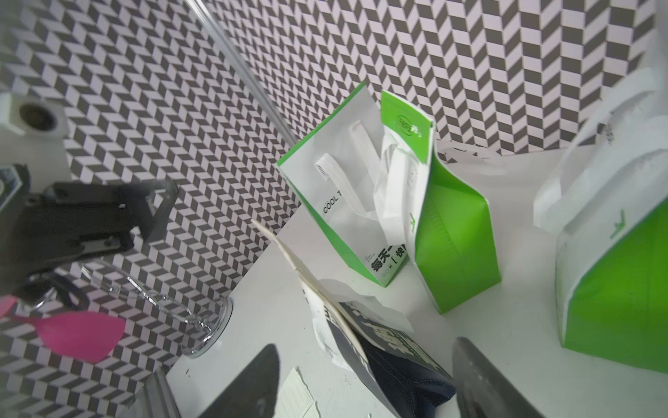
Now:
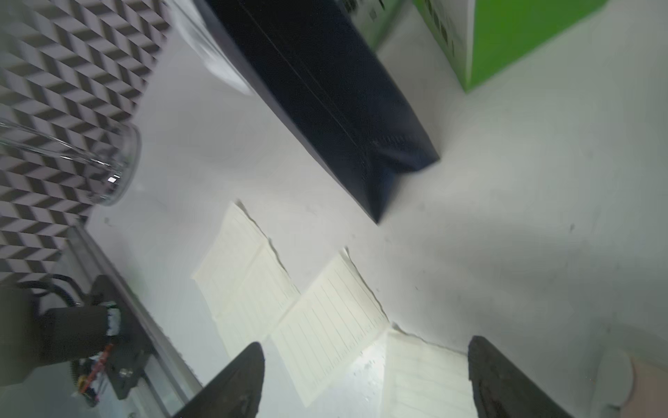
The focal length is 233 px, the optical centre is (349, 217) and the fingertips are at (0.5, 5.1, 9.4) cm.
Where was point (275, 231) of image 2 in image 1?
[321, 396]
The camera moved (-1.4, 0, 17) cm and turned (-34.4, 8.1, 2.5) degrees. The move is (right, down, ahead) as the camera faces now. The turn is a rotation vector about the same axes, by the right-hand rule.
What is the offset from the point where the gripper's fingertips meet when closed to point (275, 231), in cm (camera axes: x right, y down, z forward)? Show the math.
Same point in image 1: (321, 396)
Lens distortion: small, but non-square pixels can throw off triangulation
Depth by eye ≈ 24.4 cm
Right of the camera = (x − centre x) × depth ÷ focal length = (275 − 349) × 24.4 ÷ 233 = -7.7 cm
Down from the camera = (y − centre y) × depth ÷ focal length = (231 − 217) × 24.4 ÷ 233 = 1.5 cm
Offset = (right, down, depth) − fingertips = (-7.7, 1.5, 24.4) − (0.5, 5.1, 9.4) = (-8.2, -3.6, 15.0) cm
Between the fingers? no
